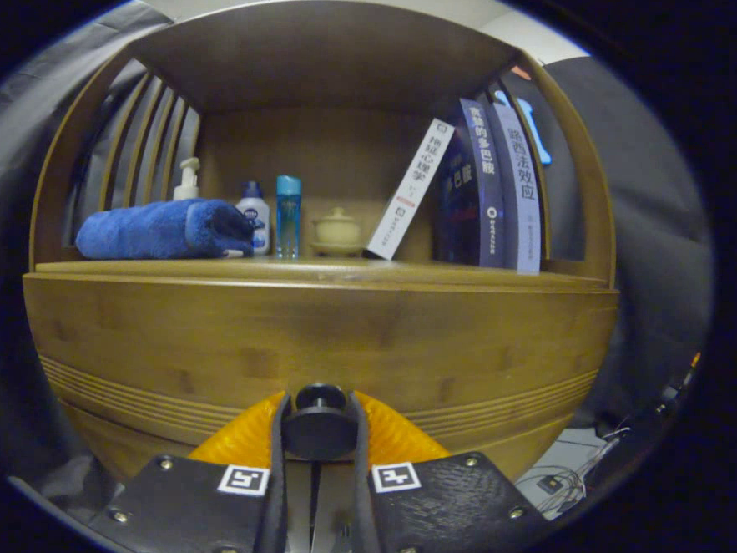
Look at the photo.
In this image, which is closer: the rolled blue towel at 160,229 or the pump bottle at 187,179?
the rolled blue towel

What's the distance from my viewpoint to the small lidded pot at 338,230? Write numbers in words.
sixteen inches

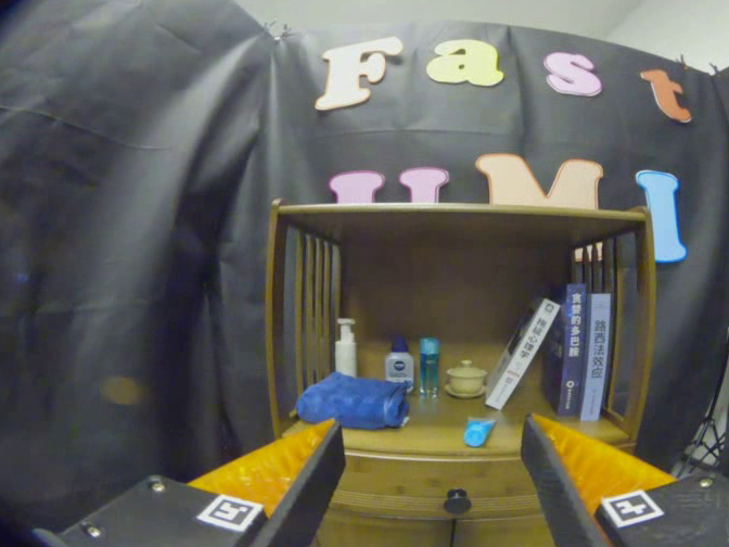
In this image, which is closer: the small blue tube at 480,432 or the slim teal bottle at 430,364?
the small blue tube

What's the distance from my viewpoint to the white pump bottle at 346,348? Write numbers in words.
twenty-nine inches

